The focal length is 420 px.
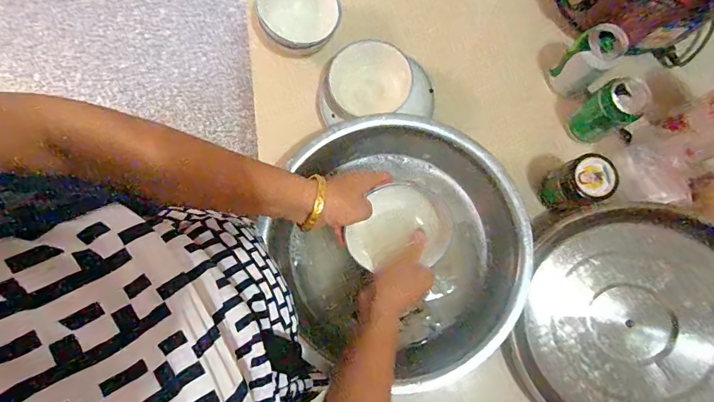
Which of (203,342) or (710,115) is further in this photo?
(710,115)

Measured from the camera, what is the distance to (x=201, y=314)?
0.250m

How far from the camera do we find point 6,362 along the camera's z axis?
16.0 centimetres

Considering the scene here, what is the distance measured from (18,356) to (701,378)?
0.708m

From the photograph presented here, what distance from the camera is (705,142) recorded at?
1.927 feet

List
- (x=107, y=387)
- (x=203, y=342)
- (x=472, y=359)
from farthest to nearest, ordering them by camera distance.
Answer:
(x=472, y=359)
(x=203, y=342)
(x=107, y=387)

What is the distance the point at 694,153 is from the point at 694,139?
0.133 ft

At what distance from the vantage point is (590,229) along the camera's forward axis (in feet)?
1.999

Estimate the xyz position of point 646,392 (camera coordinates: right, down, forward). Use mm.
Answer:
(392, 260, 565)

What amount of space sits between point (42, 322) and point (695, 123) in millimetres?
732

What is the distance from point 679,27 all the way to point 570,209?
0.991ft

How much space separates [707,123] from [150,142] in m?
0.674

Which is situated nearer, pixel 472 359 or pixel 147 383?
pixel 147 383

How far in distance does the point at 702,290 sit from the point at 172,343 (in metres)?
0.659

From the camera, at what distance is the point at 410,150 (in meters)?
0.619

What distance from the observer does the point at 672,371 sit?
56.1cm

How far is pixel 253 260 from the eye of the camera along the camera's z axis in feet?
1.356

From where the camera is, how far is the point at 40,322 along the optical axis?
0.171 m

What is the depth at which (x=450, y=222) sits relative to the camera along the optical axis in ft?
2.035

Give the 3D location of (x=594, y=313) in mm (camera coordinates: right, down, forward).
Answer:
(341, 161, 598)

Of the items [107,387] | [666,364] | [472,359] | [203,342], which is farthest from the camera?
[666,364]

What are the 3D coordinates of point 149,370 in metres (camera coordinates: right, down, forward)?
(-0.101, 0.082, 0.202)

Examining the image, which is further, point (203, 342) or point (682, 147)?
point (682, 147)
